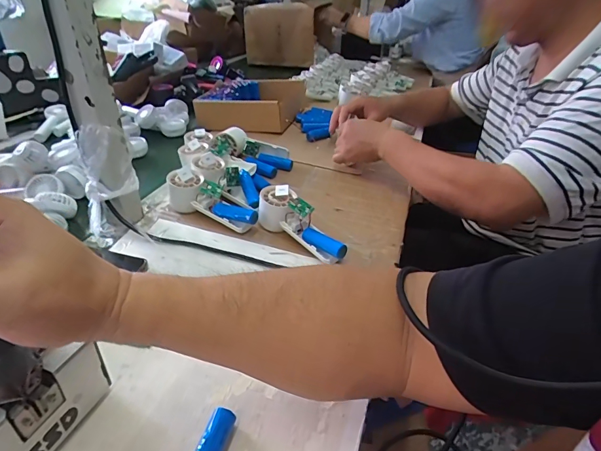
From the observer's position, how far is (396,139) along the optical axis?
679mm

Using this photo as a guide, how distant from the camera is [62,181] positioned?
64.7 cm

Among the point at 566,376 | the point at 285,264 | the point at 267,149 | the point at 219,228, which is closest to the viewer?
the point at 566,376

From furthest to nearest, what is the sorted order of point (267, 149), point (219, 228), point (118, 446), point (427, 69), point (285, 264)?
point (427, 69)
point (267, 149)
point (219, 228)
point (285, 264)
point (118, 446)

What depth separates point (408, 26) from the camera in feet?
4.495

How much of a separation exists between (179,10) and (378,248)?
4.733 ft

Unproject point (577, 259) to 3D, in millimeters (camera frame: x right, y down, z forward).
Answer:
(180, 22, 246)

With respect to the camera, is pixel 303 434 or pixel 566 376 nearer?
pixel 566 376

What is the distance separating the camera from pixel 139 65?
1.105 meters

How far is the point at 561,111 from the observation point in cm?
54.0

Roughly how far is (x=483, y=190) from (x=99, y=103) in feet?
1.758

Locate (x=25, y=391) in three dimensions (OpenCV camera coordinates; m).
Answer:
(-0.205, 0.124, 0.283)

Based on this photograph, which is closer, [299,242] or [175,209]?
[299,242]

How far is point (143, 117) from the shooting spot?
3.018ft

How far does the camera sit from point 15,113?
36.94 inches

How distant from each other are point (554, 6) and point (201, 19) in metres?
1.342

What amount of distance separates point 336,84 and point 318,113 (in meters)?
0.350

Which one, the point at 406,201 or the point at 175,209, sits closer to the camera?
the point at 175,209

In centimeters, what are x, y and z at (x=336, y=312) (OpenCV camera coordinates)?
(2.7, 6.3, 27.7)

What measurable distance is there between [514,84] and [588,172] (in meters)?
0.311

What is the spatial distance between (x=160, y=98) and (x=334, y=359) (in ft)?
3.476

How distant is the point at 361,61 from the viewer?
1529mm

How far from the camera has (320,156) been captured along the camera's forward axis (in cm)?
82.7
